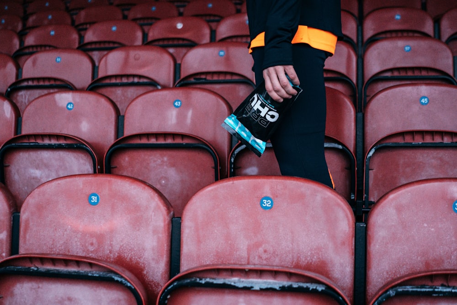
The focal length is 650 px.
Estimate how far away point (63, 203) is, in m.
2.116
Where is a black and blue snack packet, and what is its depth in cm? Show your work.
Pixel: (257, 118)
Opposite edges: (238, 138), (292, 83)
Size in the image = sqrt((292 - 238)^2 + (138 - 83)^2) = 77 px
Physical size ≈ 24.7 cm
Depth = focal length * physical size / size in the image = 650 * 24.7 / 77 = 208.5 cm
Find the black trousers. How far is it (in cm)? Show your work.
Pixel: (302, 117)
Opposite edges: (298, 43), (306, 178)
Size in the image = sqrt((306 - 298)^2 + (178 - 43)^2) = 135 px
Physical size ≈ 43.7 cm
Depth = focal length * physical size / size in the image = 650 * 43.7 / 135 = 210.4 cm
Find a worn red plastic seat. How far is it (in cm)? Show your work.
Pixel: (173, 141)
Opposite edges: (107, 172), (231, 110)
Size in the image = sqrt((231 - 107)^2 + (172 - 110)^2) = 139 px
Physical size ≈ 58.8 cm
Depth = focal length * physical size / size in the image = 650 * 58.8 / 139 = 275.0 cm
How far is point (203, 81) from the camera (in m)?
3.370
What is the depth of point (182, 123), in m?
2.908
